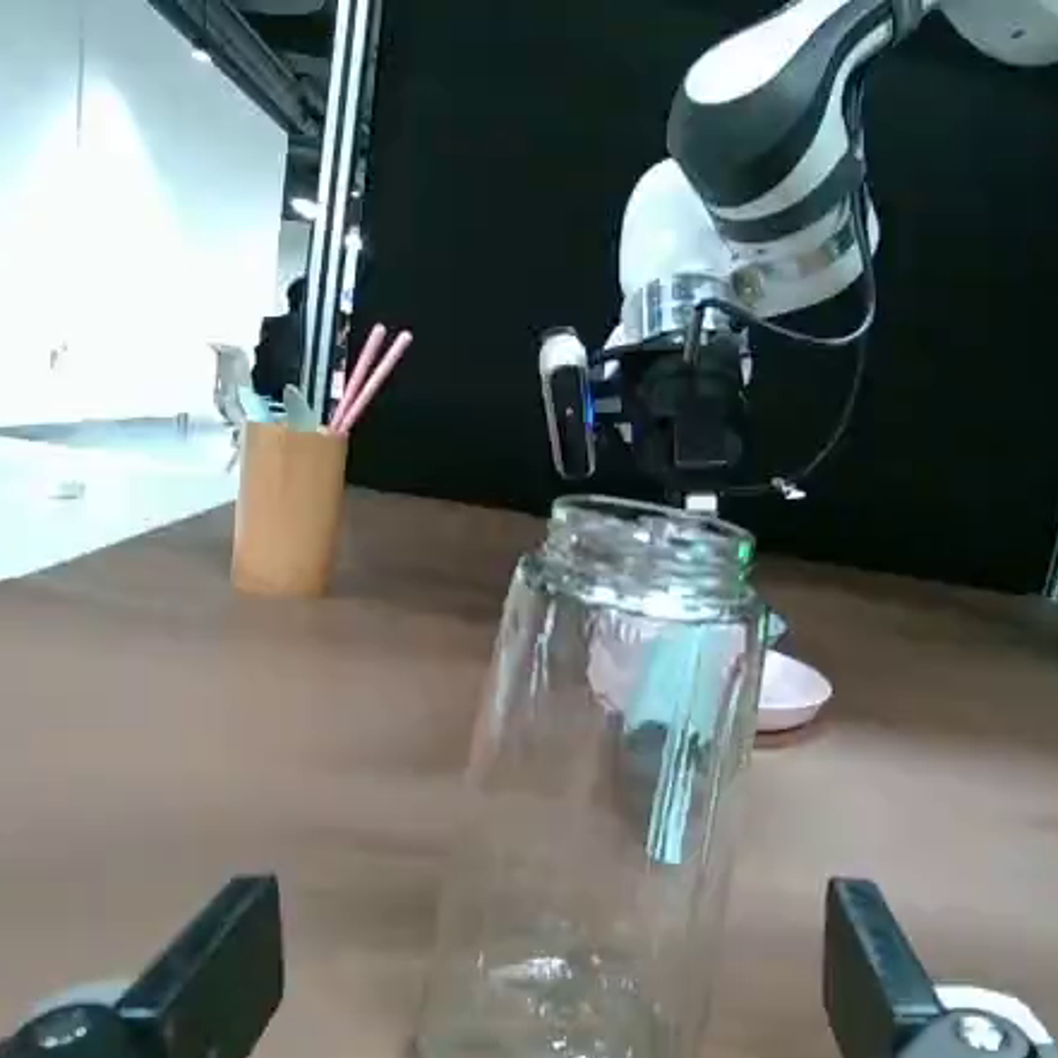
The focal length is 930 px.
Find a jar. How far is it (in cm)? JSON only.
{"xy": [605, 936], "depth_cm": 25.5}
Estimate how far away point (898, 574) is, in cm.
143.3
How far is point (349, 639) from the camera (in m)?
0.65
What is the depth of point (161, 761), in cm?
42.5
